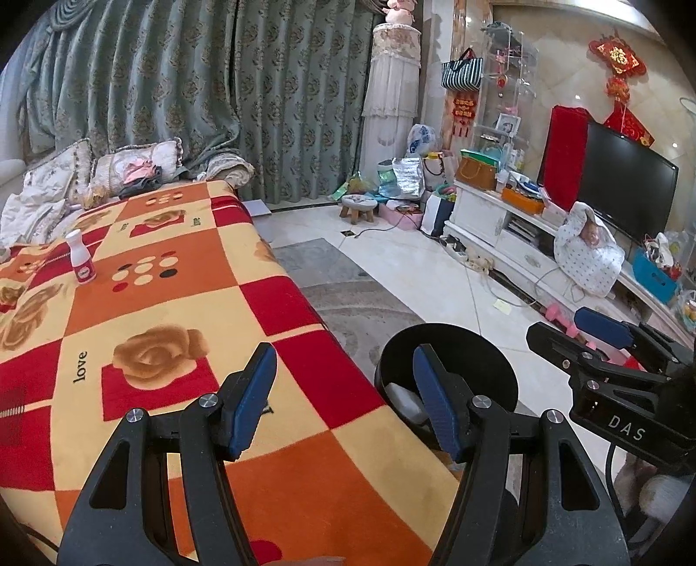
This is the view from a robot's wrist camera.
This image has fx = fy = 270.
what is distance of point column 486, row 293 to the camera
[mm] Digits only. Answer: 1341
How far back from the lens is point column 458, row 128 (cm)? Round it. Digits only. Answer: 175
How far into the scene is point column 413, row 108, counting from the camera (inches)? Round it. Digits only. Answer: 77
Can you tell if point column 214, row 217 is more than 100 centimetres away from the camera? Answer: no
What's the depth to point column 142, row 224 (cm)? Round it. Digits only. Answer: 57
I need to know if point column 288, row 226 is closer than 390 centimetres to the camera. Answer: yes
